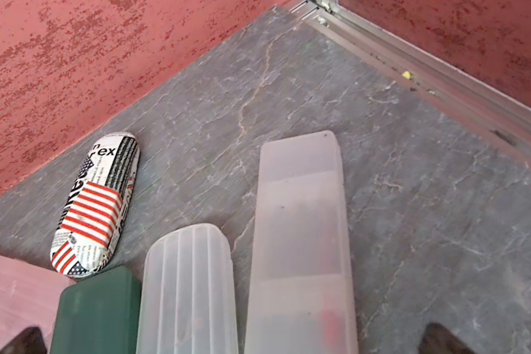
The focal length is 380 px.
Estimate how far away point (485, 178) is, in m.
0.274
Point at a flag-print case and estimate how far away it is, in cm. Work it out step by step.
Position in the image: (95, 208)
Edges: (72, 278), (122, 132)
Span in the image = sqrt((122 - 72)**2 + (278 - 132)**2) = 154 px
Physical span ~ 15.6 cm
Depth = focal length * physical span / span in the image = 380 * 15.6 / 154 = 38.5 cm
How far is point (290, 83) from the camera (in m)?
0.427
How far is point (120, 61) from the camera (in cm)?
52.3
